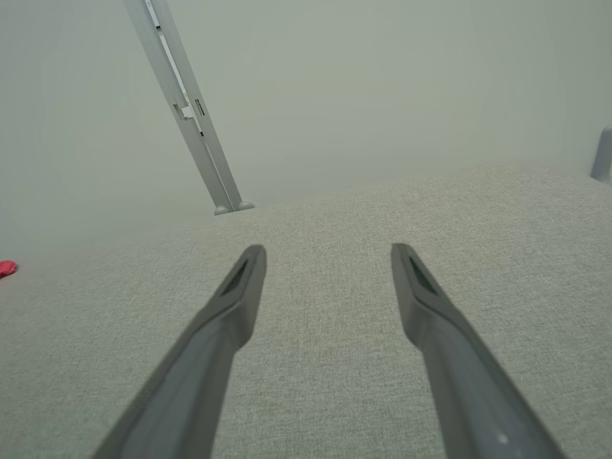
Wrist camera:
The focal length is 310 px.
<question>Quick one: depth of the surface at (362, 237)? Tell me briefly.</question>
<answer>Estimated at 33.5 cm.</answer>
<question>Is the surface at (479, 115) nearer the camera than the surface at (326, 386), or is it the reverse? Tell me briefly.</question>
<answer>The closer one is the surface at (326, 386).</answer>
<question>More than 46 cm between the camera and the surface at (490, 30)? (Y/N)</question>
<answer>Y</answer>
